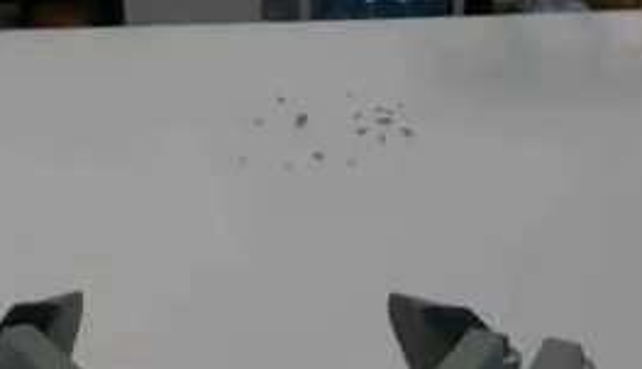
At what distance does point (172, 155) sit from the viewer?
51.3 cm

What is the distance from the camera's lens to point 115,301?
1.343 feet

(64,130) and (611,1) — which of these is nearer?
(64,130)

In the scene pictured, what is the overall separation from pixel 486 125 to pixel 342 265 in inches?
6.61

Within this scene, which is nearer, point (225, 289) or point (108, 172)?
point (225, 289)

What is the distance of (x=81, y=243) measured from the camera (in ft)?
1.453

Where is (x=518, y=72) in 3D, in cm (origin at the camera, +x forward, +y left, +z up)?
(60.5, -14.1, 8.3)

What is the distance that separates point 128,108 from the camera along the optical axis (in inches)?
22.04

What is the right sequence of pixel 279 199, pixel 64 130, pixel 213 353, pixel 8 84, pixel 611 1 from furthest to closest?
1. pixel 611 1
2. pixel 8 84
3. pixel 64 130
4. pixel 279 199
5. pixel 213 353

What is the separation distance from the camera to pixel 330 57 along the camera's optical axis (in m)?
0.622

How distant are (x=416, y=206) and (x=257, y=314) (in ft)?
0.405

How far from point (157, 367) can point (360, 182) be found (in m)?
0.179

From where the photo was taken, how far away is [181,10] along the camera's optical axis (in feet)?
5.585

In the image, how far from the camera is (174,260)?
43.4cm

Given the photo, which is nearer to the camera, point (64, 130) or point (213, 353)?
point (213, 353)

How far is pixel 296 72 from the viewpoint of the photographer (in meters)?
0.604

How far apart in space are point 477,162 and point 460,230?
68 mm

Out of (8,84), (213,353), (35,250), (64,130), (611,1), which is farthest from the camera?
(611,1)

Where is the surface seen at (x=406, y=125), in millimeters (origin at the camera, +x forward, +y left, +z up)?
(546, -55, 40)

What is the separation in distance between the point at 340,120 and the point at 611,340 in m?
0.222

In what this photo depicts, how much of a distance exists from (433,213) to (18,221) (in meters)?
0.242

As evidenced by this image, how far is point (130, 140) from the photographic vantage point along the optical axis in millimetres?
528

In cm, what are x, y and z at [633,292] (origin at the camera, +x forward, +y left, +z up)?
(42.8, -15.2, -5.2)
